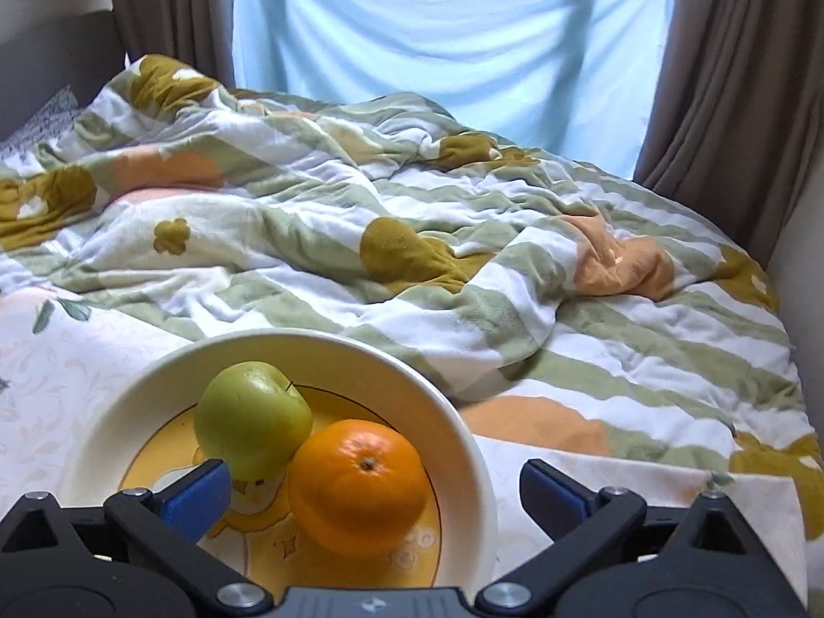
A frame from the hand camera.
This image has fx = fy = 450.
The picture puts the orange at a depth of 6.4 inches.
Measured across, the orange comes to 2.2 inches.
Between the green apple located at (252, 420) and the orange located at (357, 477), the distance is 2.1 inches.
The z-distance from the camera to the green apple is 7.3 inches.
